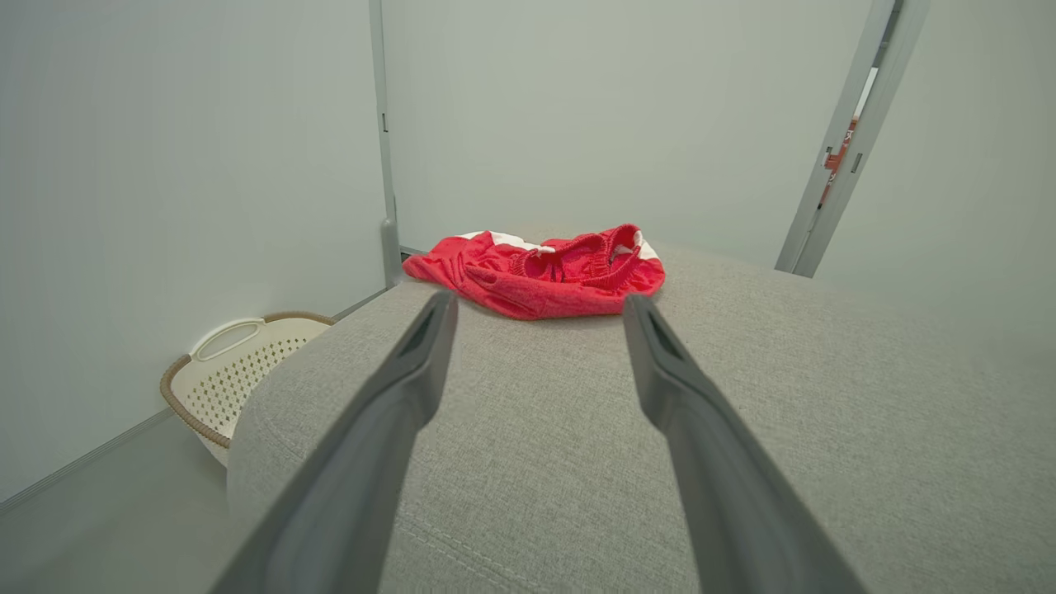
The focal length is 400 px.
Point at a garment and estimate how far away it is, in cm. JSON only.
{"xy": [544, 291], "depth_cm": 34.9}
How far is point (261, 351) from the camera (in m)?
0.723
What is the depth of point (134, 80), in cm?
47.5
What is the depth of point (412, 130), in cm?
104.3
